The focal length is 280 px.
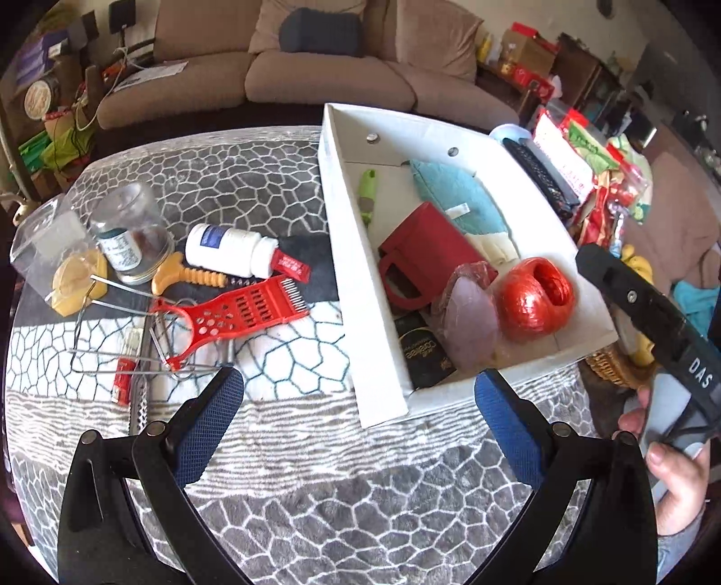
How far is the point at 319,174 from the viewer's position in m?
0.387

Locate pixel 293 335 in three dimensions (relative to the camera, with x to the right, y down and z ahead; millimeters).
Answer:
(-62, 42, 258)

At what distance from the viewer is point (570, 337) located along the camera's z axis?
0.972ft

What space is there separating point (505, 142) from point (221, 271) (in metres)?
0.495

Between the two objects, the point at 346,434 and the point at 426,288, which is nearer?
the point at 346,434

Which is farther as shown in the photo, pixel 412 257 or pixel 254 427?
pixel 412 257

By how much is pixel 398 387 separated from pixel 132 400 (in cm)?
23.9

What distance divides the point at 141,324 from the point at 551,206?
0.551m

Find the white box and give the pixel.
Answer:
(347, 251)

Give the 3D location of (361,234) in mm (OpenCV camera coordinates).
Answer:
(2, -40, 195)

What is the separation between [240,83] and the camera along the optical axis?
670 millimetres

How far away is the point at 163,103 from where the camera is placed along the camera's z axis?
1.925 ft

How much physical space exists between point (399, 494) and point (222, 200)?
0.394 metres

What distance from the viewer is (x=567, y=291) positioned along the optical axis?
25.8cm

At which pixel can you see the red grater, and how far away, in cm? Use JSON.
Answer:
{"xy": [235, 315], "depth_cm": 23.9}

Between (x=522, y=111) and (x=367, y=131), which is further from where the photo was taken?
(x=522, y=111)

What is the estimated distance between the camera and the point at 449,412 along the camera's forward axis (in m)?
0.246

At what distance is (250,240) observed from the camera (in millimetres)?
251

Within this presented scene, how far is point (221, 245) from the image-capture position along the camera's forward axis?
0.795 ft
